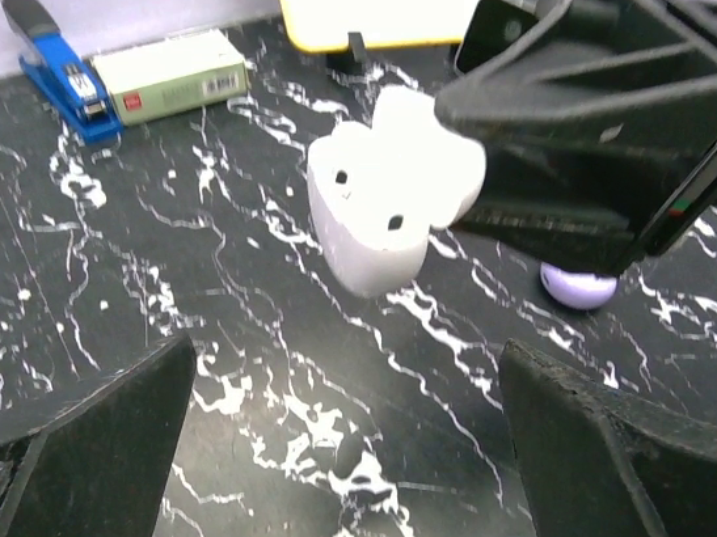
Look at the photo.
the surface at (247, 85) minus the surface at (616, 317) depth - 11.2 cm
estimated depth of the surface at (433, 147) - 12.3 cm
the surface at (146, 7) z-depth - 52.6 cm
